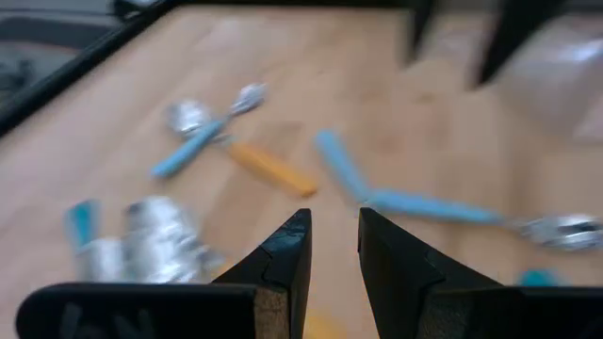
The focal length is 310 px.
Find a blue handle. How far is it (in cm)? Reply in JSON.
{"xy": [388, 201], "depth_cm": 24.4}
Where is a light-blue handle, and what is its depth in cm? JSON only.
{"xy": [183, 155], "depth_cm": 30.1}
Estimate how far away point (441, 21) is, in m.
0.440
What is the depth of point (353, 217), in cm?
24.5
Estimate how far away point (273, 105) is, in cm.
35.2
